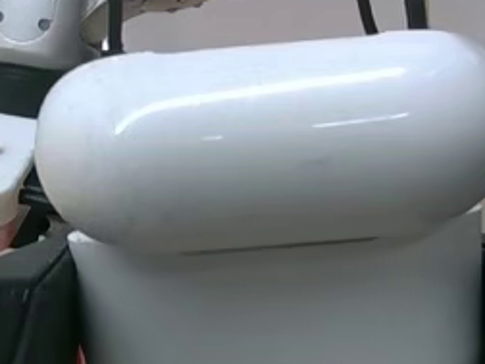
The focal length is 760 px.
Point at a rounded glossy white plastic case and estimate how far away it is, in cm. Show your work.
Location: (278, 264)
Edge pixels: (75, 264), (479, 230)
Apparent size = sqrt((479 - 75)**2 + (264 - 230)**2) = 405 px
True size ~ 4.8 cm
Distance from the camera = focal length * true size / apparent size = 760 * 4.8 / 405 = 9.0 cm
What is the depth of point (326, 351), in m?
0.090
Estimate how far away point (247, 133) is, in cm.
7.4
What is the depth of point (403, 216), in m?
0.079
